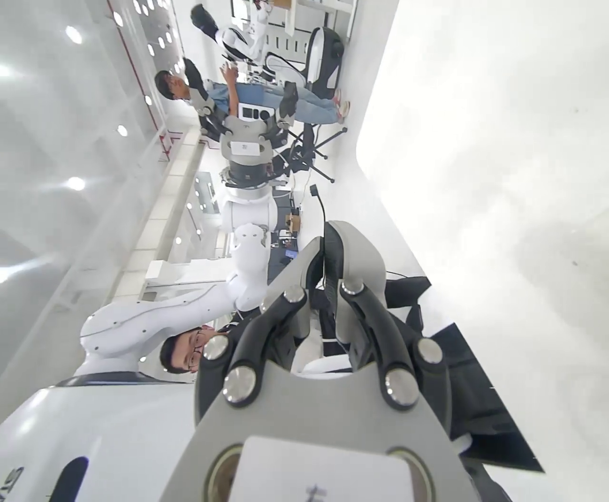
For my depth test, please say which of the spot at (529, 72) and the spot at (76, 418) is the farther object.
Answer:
The spot at (76, 418).
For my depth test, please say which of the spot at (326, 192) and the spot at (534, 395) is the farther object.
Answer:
The spot at (326, 192).
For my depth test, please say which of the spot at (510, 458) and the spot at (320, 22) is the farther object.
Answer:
The spot at (320, 22).
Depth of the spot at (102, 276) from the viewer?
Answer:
Approx. 369.2 centimeters.
